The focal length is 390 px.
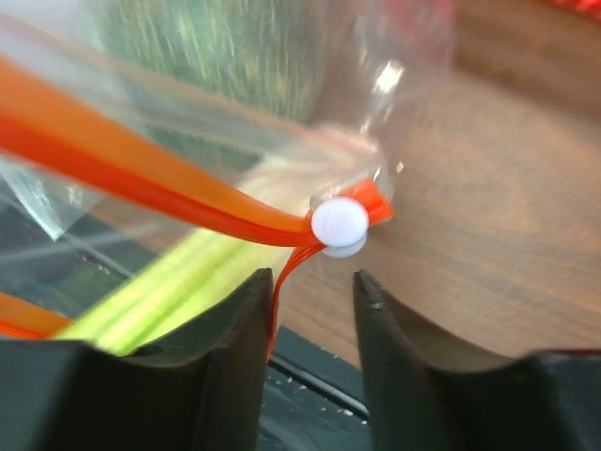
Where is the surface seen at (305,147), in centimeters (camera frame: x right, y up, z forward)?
(0.4, 5.9, 29.9)

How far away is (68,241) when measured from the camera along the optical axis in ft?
1.206

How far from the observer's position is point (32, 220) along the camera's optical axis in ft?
1.222

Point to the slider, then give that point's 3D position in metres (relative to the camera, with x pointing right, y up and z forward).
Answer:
[339,223], at (0.011, 0.001, 0.116)

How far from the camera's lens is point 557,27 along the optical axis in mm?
263

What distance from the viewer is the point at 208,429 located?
64mm

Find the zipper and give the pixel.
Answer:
(136,174)

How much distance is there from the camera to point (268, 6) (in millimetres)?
299

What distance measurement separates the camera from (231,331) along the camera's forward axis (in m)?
0.087

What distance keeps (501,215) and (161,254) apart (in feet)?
0.924

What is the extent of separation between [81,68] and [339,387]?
13.30 inches

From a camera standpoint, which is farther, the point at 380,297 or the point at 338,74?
the point at 338,74

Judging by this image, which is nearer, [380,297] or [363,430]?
[380,297]

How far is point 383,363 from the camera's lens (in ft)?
0.270

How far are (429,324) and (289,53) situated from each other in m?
0.263

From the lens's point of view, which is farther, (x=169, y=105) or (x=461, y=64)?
(x=169, y=105)

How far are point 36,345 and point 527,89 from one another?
0.319m

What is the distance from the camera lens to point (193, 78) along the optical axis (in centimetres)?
31.6

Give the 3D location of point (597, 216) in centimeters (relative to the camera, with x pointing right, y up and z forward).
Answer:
(21.4, 0.6, 27.3)
